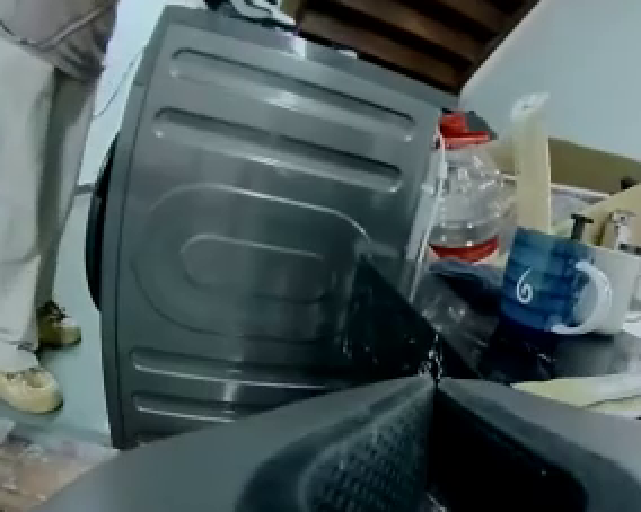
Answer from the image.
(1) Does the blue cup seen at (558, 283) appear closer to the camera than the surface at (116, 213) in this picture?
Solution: yes
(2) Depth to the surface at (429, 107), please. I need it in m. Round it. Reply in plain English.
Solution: The distance between the camera and the surface at (429, 107) comes out to 0.54 metres.
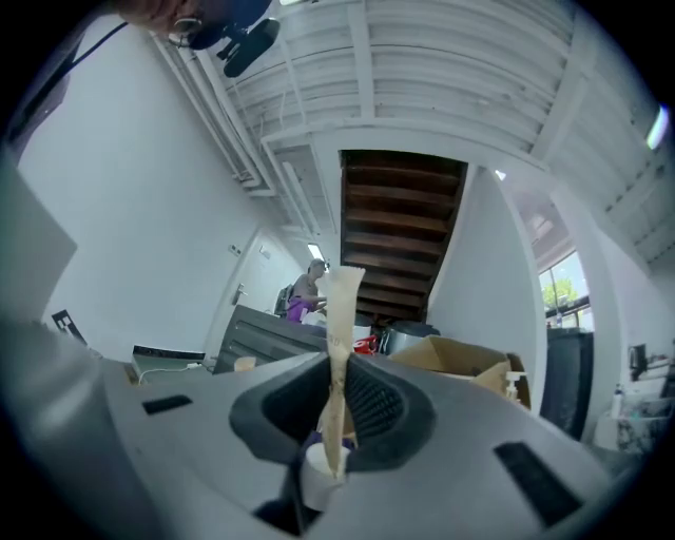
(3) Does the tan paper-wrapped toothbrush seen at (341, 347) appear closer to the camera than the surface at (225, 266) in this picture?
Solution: yes
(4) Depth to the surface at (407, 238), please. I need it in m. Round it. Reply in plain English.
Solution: The distance between the camera and the surface at (407, 238) comes out to 1.77 metres.
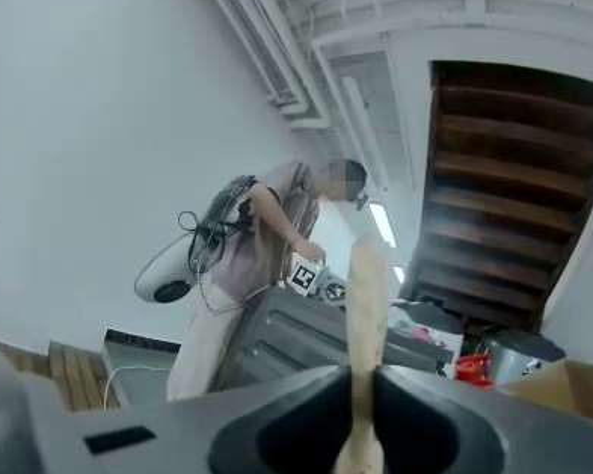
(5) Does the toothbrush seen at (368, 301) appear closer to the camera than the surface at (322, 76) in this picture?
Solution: yes
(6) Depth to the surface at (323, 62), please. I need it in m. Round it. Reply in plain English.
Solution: The distance between the camera and the surface at (323, 62) comes out to 1.41 metres.
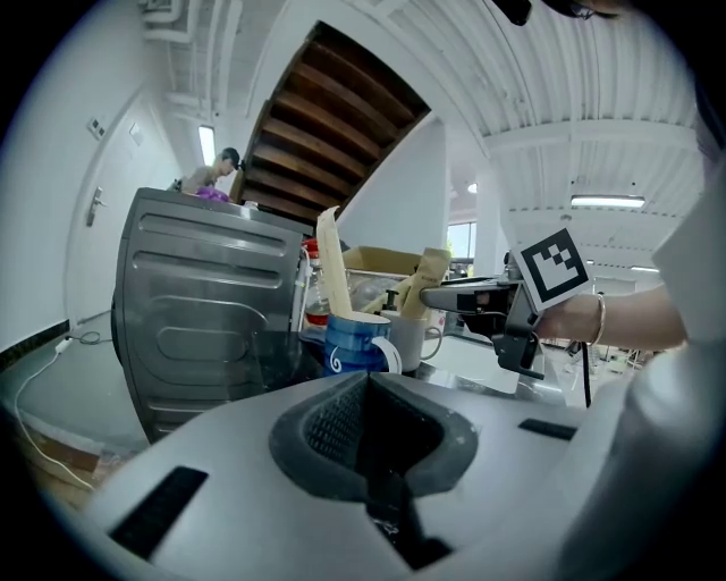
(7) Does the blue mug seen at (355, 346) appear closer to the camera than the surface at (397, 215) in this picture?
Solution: yes
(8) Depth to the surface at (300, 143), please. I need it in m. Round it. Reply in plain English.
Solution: The distance between the camera and the surface at (300, 143) comes out to 1.26 metres.
